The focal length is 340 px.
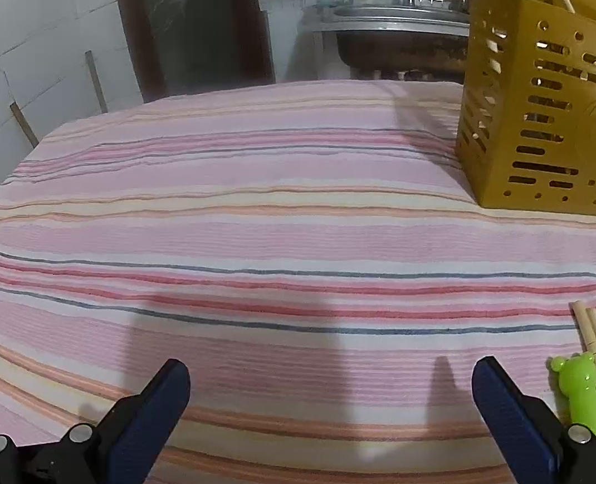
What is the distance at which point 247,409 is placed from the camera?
120mm

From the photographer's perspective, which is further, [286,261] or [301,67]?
[301,67]

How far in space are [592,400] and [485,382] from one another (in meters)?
0.061

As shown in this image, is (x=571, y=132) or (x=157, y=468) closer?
(x=157, y=468)

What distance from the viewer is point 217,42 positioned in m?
1.298

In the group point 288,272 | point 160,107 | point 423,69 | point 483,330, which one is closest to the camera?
point 483,330

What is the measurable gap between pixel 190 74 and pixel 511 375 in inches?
65.02

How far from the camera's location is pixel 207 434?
0.371 feet

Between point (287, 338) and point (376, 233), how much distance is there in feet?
0.243

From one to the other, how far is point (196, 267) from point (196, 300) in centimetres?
2.2

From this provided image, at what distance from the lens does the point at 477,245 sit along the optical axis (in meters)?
0.164

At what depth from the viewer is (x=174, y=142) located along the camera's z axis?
0.922 ft

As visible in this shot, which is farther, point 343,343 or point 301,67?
point 301,67

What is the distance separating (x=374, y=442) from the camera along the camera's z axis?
4.13 inches

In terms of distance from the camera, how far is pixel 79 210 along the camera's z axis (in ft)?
0.754

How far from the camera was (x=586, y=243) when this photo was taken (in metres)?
0.153

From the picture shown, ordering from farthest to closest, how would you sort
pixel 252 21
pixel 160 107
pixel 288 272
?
1. pixel 252 21
2. pixel 160 107
3. pixel 288 272

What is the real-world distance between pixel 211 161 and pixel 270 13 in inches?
50.83

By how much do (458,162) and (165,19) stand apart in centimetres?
153.0

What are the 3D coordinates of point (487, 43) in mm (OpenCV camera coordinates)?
(104, -117, 152)

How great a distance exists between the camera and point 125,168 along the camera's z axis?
0.860ft

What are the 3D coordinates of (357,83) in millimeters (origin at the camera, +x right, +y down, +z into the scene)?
(59, -168, 334)

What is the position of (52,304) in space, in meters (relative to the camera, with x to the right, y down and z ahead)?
(-0.149, 0.034, 0.166)
